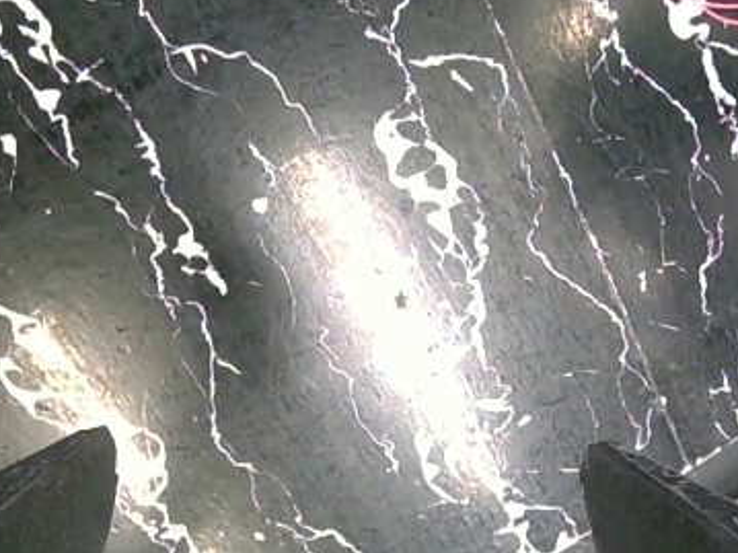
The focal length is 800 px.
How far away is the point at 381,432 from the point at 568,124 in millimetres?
145

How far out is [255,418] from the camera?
1.028 ft

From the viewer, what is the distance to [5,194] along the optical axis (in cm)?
28.7

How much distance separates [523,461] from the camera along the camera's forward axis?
13.36 inches

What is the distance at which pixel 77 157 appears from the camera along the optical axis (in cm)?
29.1

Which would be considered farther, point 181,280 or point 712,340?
point 712,340

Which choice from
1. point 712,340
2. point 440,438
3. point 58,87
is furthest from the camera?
point 712,340

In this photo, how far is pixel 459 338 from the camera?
327 millimetres

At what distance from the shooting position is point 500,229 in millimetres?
326

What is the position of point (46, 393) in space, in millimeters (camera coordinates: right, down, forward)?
(-121, 44, 296)

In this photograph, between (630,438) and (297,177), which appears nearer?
(297,177)

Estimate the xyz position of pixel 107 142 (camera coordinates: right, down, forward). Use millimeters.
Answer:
(-94, -48, 292)

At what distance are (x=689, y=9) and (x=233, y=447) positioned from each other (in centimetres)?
25.4

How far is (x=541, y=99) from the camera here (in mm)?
324

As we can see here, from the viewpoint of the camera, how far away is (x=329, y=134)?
30.8 centimetres

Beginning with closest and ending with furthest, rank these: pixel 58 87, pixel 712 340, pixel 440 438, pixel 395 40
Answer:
pixel 58 87 → pixel 395 40 → pixel 440 438 → pixel 712 340

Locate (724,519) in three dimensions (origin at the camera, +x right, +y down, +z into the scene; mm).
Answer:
(46, 31, 100)

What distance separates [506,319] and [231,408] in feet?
0.385

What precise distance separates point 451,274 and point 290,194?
71mm

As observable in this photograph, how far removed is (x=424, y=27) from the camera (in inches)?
12.28

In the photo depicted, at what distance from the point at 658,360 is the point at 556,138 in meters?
0.107

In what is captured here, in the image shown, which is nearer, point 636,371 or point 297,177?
point 297,177

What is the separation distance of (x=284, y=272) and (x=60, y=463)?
0.194 meters
